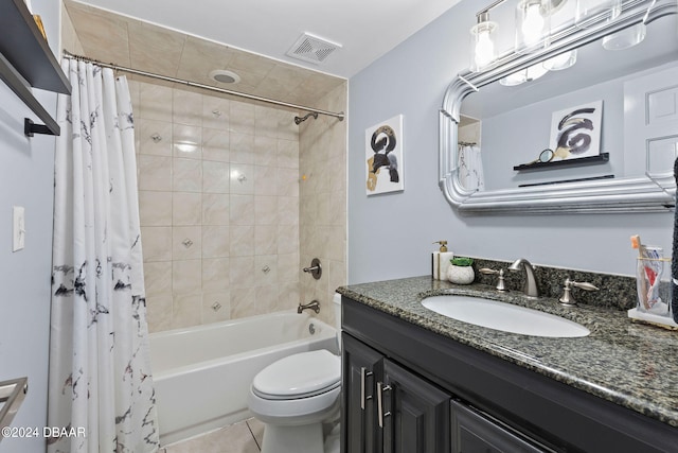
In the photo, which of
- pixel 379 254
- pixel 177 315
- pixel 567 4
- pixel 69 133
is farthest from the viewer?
pixel 177 315

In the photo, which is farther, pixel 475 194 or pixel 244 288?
pixel 244 288

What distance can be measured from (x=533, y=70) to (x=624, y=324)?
903mm

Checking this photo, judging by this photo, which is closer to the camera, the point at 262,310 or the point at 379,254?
the point at 379,254

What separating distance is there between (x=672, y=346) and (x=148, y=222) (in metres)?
2.64

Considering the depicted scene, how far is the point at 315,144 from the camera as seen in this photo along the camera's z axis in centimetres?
257

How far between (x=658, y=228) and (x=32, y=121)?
1884mm

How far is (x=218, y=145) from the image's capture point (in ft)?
8.14

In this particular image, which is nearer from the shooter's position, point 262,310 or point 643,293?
point 643,293

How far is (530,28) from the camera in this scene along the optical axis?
3.64ft

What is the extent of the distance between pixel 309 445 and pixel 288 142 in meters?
2.25

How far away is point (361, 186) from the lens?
2.05 metres

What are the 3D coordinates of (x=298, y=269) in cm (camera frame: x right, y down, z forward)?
(-38, 40, 284)

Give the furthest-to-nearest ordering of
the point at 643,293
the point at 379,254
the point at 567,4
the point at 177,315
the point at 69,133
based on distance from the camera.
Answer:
the point at 177,315 > the point at 379,254 > the point at 69,133 > the point at 567,4 > the point at 643,293

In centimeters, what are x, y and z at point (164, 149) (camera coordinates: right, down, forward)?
(-130, -58, 229)

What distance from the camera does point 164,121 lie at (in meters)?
2.29

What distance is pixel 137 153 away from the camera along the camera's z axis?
2.20m

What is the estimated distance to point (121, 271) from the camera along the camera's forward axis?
1.48 metres

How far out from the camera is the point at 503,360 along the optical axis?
0.63 m

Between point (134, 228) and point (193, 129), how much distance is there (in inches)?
44.6

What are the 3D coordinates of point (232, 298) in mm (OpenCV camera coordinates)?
(-880, 595, 2537)

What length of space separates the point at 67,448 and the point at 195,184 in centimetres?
167

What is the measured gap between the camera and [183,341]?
227 cm
